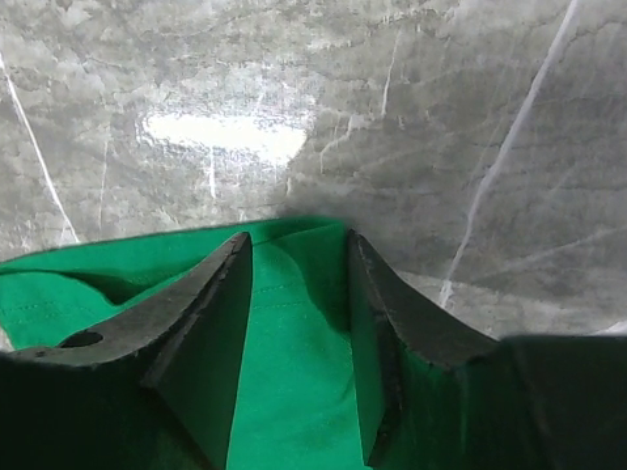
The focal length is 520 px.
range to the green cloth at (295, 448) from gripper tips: 9.1 cm
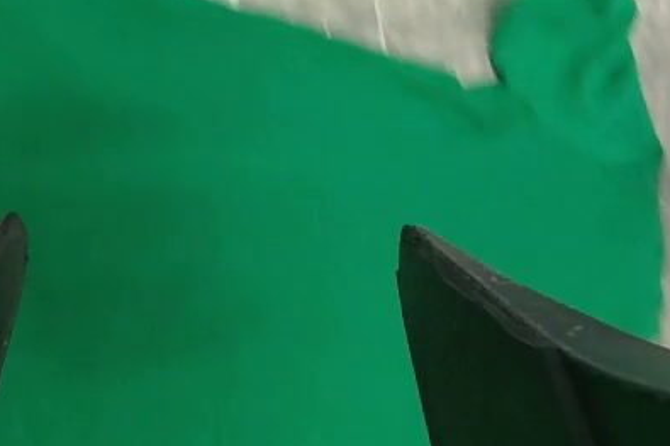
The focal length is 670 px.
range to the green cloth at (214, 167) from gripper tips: 18.8 cm
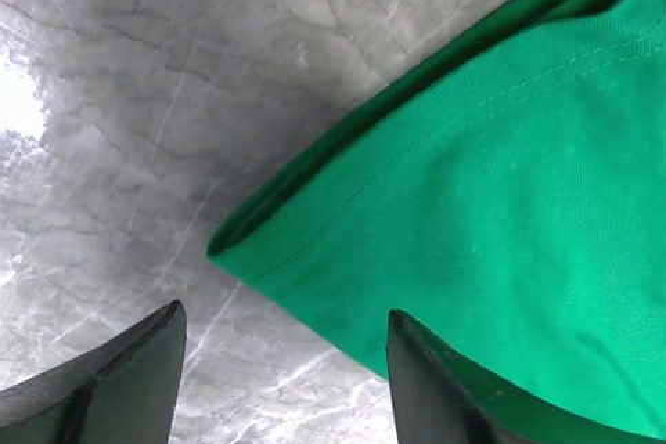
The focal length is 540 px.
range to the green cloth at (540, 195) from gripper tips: 9.6 cm
